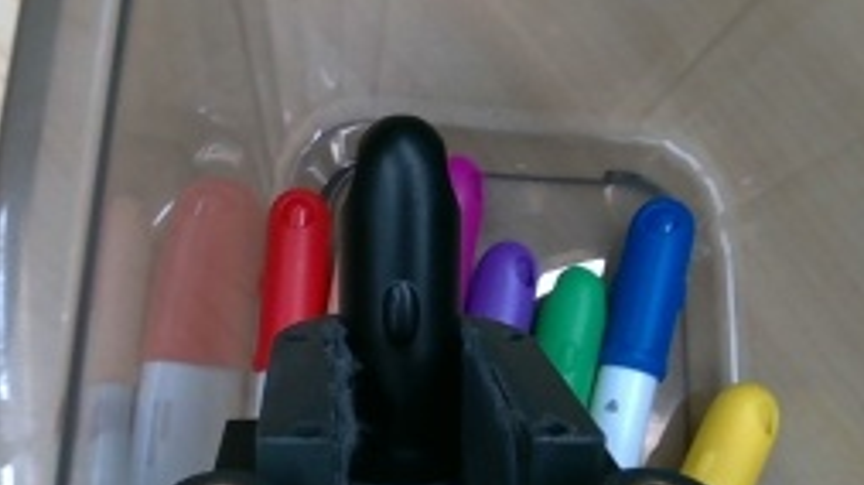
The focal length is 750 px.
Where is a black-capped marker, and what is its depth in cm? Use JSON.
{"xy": [401, 257], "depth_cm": 9.9}
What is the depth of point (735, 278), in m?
0.205
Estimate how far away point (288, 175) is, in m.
0.201
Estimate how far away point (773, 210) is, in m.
0.205
